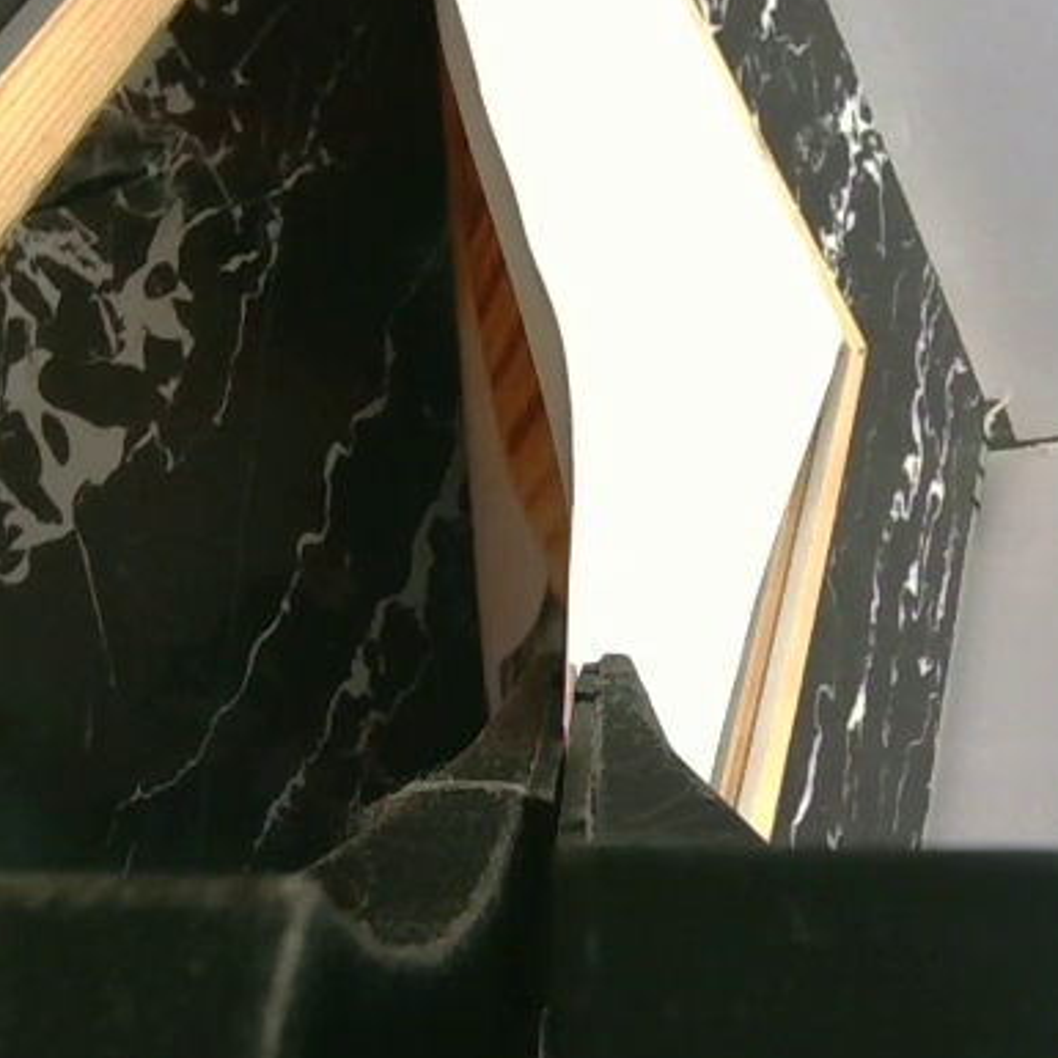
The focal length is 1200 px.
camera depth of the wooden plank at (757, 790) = 44 centimeters
